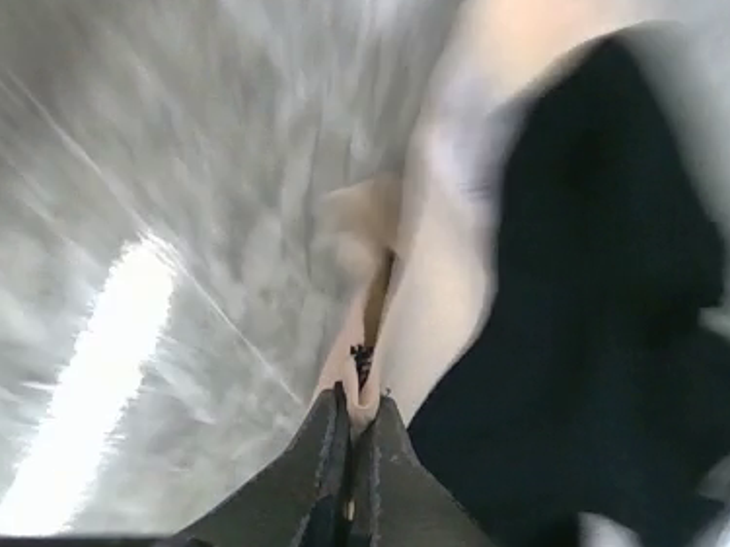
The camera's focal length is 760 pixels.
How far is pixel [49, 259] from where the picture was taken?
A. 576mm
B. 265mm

B

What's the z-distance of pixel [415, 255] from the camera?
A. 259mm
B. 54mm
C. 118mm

A

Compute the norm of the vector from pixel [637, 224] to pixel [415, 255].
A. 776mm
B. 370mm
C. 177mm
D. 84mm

D

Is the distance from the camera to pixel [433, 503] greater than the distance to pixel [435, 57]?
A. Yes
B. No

B

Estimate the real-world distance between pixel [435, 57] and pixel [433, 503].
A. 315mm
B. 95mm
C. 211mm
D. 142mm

C

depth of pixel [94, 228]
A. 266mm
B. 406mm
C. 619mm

A

